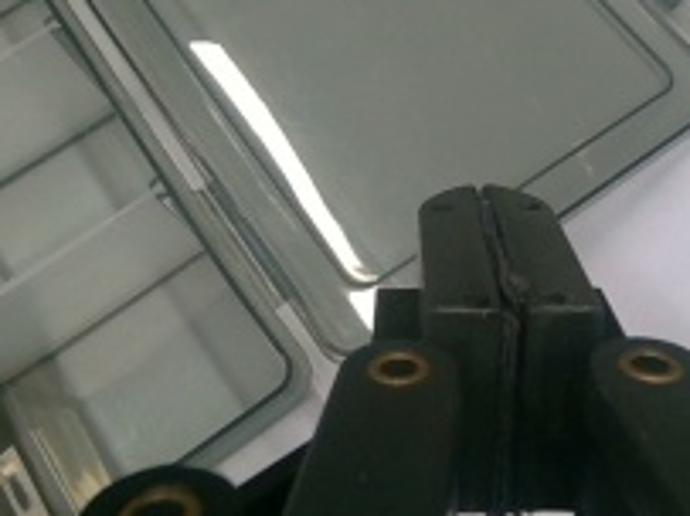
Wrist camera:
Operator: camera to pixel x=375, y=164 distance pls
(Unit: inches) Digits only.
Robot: 7.7
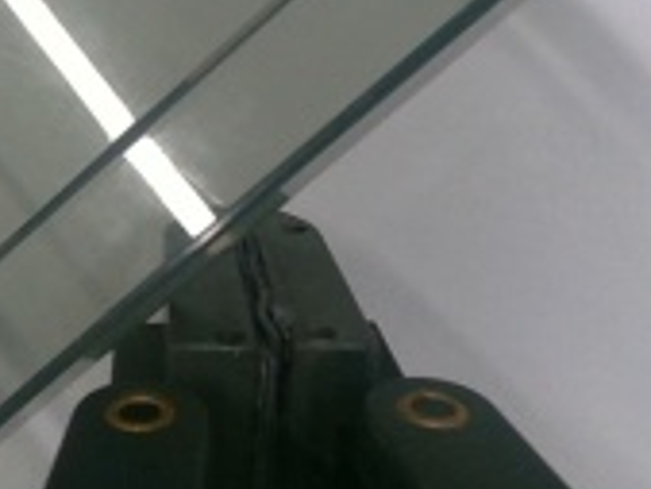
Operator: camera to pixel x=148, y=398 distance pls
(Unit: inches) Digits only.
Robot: 2.9
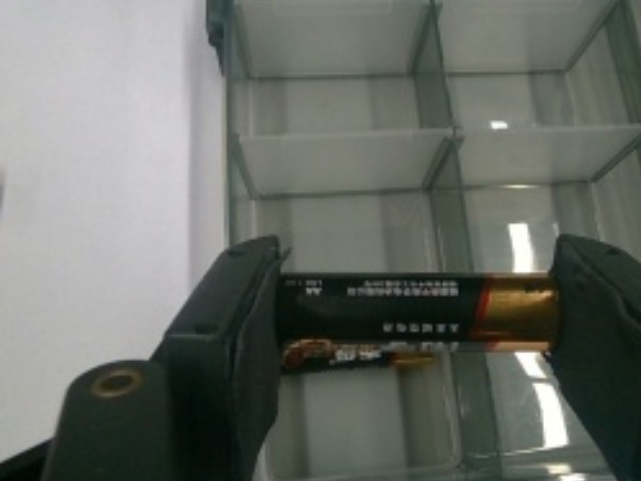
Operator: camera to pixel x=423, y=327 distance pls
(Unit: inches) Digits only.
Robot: 3.3
